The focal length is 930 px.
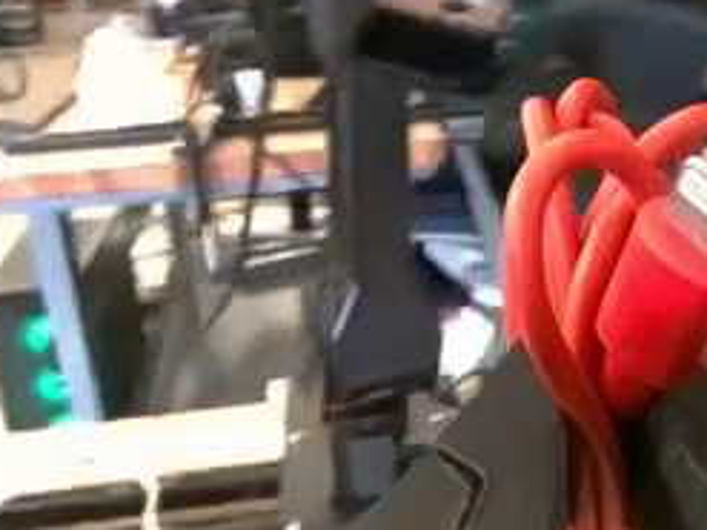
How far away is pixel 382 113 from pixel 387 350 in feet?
0.49

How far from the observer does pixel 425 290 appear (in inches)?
22.55

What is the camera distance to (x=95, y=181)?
164.4cm

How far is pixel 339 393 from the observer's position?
0.59 meters

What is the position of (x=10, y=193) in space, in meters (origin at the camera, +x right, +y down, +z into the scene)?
(-0.557, -0.120, 1.644)

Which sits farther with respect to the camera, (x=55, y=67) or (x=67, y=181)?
(x=55, y=67)

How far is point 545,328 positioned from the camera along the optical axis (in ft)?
0.29

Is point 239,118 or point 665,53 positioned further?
point 239,118

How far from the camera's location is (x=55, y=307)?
1.74 meters

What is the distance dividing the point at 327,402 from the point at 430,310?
9.1 centimetres

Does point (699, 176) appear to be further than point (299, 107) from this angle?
No

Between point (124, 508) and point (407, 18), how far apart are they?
55.7cm

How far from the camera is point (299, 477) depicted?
2.144 ft

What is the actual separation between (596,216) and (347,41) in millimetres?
109

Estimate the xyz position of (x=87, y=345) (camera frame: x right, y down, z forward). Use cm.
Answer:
(-47.0, 14.3, 178.4)

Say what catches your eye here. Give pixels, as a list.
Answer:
- coiled red cable (616,285)

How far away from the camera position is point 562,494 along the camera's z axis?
0.233ft

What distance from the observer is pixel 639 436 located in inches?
3.60
